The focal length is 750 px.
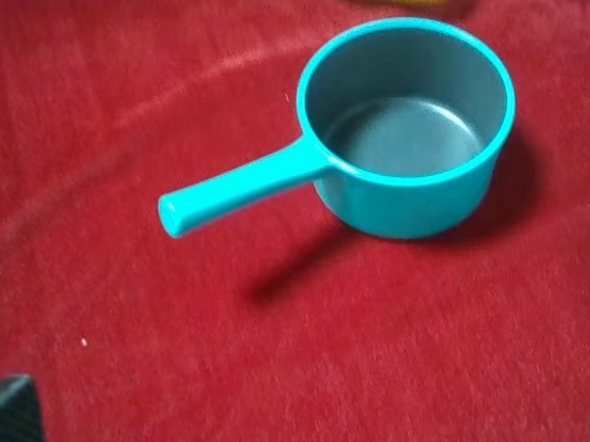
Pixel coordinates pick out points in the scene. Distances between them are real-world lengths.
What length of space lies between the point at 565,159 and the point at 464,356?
141mm

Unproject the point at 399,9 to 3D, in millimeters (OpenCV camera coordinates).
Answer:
(71, -143, 508)

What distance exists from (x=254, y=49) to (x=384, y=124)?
4.20 inches

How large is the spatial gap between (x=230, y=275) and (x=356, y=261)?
7.0 cm

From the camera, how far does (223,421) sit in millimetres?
371

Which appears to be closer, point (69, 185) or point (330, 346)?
point (330, 346)

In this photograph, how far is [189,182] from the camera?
1.457 feet

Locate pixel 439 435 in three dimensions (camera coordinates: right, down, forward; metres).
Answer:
(0.070, 0.104, 0.361)

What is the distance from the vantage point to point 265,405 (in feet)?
1.227

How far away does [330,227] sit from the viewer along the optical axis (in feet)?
1.392

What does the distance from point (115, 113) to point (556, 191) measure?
0.888ft

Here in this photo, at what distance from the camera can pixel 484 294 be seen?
0.398 meters

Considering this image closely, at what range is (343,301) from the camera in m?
0.400

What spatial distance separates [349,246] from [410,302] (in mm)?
47

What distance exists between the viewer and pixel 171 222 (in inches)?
13.47

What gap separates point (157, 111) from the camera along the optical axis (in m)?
0.474

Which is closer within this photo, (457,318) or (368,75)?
(457,318)

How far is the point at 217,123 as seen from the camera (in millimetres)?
466

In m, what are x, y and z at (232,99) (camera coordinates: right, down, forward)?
(-0.040, -0.077, 0.476)

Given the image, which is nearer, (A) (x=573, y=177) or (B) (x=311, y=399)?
(B) (x=311, y=399)

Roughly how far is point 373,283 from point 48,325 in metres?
0.174
